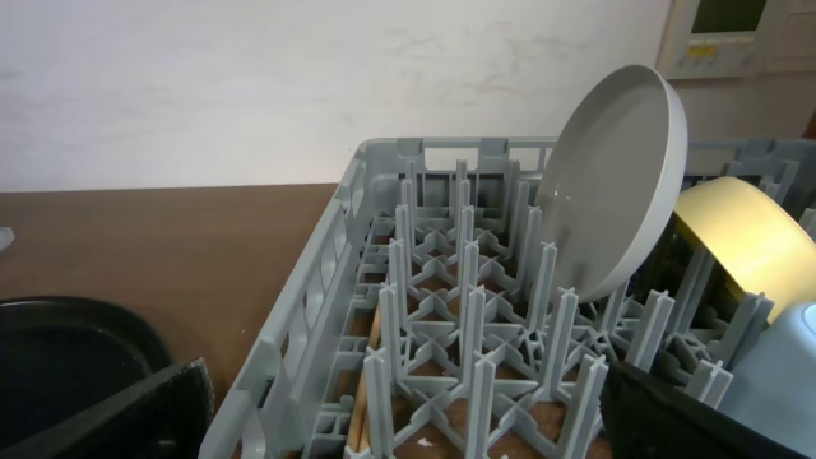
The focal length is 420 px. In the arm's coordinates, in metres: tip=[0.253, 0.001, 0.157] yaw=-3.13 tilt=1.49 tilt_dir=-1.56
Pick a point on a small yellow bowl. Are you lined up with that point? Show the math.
Small yellow bowl: pixel (735, 221)
Where the gripper would land, going straight down: below the picture
Error right in the picture: about 0.214 m
Error up in the picture: about 0.172 m
Picture right, in the arm's axes = (cos(yaw), sin(yaw)) = (cos(-3.13), sin(-3.13)) = (-1.000, -0.012)
Picture up, in the arm's axes = (-sin(yaw), cos(yaw)) = (0.012, -1.000)
Move = error right * picture right + error up * picture up = 0.214 * (-1.000, -0.012) + 0.172 * (0.012, -1.000) = (-0.212, -0.175) m
Target = tip + move = (0.253, 0.001) + (-0.212, -0.175) = (0.041, -0.174) m
Length of the move = sqrt((-0.212)^2 + (-0.175)^2) = 0.275 m
Lined up (within 0.02 m)? 0.275 >= 0.02, so no
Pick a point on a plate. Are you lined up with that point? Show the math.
Plate: pixel (616, 166)
Where the gripper would land, going straight down: below the picture
Error right in the picture: about 0.164 m
Error up in the picture: about 0.240 m
Picture right, in the arm's axes = (cos(yaw), sin(yaw)) = (cos(-3.13), sin(-3.13)) = (-1.000, -0.012)
Picture up, in the arm's axes = (-sin(yaw), cos(yaw)) = (0.012, -1.000)
Move = error right * picture right + error up * picture up = 0.164 * (-1.000, -0.012) + 0.240 * (0.012, -1.000) = (-0.161, -0.242) m
Target = tip + move = (0.253, 0.001) + (-0.161, -0.242) = (0.092, -0.241) m
Length of the move = sqrt((-0.161)^2 + (-0.242)^2) = 0.291 m
Lined up (within 0.02 m)? 0.291 >= 0.02, so no
